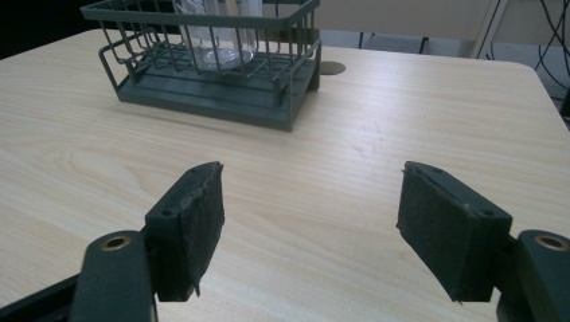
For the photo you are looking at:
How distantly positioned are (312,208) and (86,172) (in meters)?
0.20

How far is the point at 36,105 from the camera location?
36.6 cm

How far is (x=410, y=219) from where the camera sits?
0.313 feet

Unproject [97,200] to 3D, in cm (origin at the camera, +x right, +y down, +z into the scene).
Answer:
(-14.9, 3.1, 23.2)

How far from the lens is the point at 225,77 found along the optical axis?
0.33 meters

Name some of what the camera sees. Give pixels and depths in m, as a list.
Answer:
- basket (222, 94): 0.312 m
- small grommet (332, 69): 0.396 m

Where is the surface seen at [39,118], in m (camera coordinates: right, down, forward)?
(-0.287, -0.051, 0.340)

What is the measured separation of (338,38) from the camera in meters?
2.19

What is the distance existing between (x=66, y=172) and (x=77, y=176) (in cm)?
1.5

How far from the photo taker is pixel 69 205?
23.0 cm

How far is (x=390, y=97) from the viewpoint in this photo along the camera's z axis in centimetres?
32.7

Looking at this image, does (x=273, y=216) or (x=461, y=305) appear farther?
(x=273, y=216)

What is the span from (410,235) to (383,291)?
0.273ft

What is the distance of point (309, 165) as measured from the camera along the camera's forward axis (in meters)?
0.25

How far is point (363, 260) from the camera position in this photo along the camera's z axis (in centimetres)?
17.7

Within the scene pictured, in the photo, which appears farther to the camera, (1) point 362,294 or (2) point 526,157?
(2) point 526,157

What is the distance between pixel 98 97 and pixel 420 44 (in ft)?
7.17
